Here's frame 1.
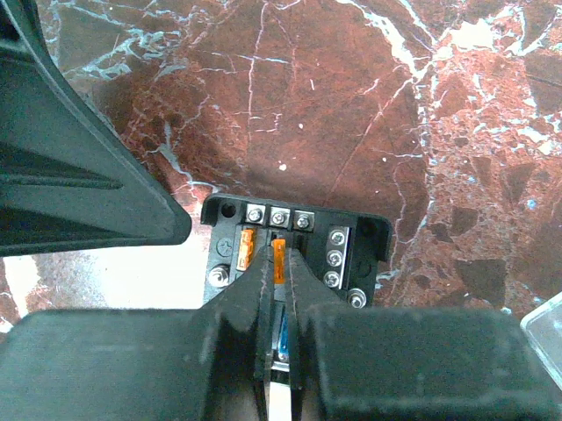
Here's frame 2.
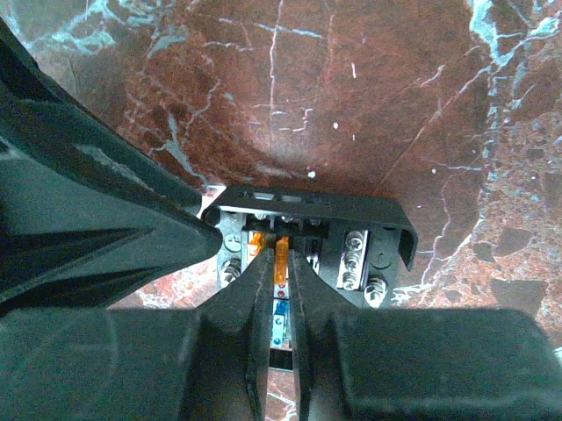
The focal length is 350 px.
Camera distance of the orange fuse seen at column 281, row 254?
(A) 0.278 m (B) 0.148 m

(B)

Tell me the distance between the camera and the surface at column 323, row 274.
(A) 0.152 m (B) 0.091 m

(A)

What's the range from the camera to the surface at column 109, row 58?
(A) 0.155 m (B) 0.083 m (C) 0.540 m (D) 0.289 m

(A)

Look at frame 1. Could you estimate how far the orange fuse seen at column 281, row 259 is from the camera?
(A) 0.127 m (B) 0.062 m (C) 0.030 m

(A)

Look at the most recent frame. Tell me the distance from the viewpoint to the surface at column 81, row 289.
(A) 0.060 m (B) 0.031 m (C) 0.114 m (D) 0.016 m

(C)

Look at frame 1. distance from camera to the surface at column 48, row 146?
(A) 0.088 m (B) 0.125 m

(B)

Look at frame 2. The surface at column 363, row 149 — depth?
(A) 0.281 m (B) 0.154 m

(B)

